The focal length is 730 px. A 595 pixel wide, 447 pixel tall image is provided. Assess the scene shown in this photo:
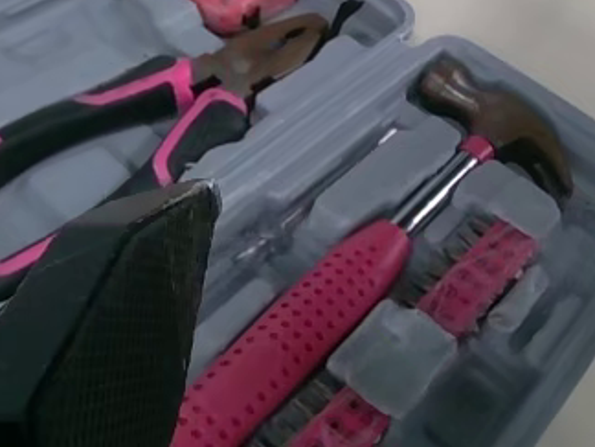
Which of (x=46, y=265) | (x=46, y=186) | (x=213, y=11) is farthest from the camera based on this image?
(x=213, y=11)

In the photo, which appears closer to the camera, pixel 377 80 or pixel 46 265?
pixel 46 265

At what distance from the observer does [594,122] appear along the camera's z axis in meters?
0.256

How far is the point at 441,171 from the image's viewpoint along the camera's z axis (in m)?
0.244

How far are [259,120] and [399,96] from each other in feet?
0.170

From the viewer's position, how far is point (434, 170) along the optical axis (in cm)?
24.5

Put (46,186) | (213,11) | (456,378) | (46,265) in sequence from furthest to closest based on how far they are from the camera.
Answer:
(213,11)
(46,186)
(456,378)
(46,265)

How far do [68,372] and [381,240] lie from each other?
0.166 meters

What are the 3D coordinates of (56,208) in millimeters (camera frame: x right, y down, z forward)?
(-73, -5, 236)

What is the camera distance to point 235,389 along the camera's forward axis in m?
0.198

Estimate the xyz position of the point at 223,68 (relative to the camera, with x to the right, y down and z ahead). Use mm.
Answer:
(-26, -56, 264)

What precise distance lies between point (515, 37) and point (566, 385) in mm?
168

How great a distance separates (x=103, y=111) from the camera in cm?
25.0

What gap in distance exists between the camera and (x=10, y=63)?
271 millimetres

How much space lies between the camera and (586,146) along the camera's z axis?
0.836 feet

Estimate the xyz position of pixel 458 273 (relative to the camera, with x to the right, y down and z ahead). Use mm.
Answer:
(49, 15, 220)

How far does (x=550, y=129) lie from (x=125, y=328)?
0.212 metres

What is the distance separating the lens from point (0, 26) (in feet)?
0.915

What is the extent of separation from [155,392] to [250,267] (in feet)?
0.466

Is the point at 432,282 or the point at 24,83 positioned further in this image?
the point at 24,83

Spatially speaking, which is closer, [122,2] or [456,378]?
[456,378]

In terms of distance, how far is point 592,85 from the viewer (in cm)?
29.7

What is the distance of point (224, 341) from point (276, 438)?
32mm
